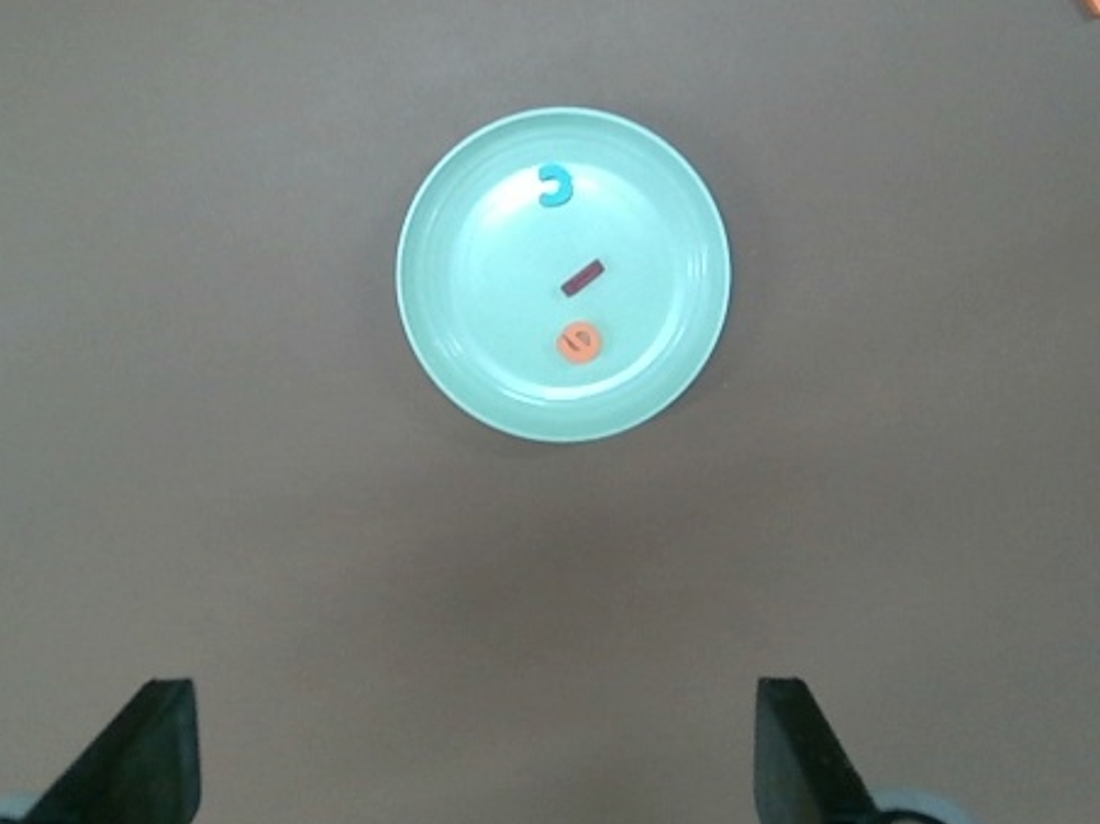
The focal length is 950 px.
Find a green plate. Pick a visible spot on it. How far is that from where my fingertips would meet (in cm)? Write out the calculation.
Where the fingertips would meet: pixel (479, 699), depth ≈ 16.4 cm
Green plate: pixel (484, 284), depth ≈ 57.6 cm
Ahead = object depth - fingertip depth = 57.6 - 16.4 = 41.2 cm
Right of the fingertips ≈ -2.3 cm
Down from the fingertips ≈ -9.8 cm
Total distance = √(ahead² + right² + down²) = √(41.2² + (-2.3)² + (-9.8)²) = 42.4 cm
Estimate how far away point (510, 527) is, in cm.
60.2
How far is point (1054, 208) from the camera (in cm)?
57.7
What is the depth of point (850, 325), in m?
0.586
